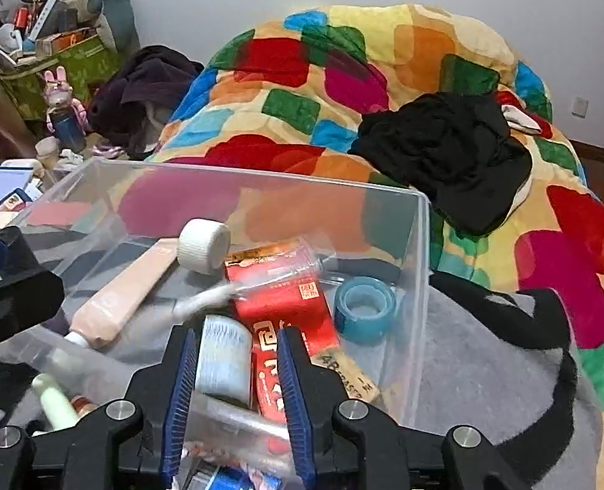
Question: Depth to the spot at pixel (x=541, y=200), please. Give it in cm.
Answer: Close to 49.2 cm.

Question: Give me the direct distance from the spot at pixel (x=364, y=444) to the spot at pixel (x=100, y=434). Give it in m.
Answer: Roughly 0.054 m in a straight line.

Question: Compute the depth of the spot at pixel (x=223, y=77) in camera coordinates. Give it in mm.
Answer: Its depth is about 723 mm.

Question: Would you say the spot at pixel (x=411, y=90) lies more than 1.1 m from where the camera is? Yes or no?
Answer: no

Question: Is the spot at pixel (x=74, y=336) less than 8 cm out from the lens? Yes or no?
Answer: no

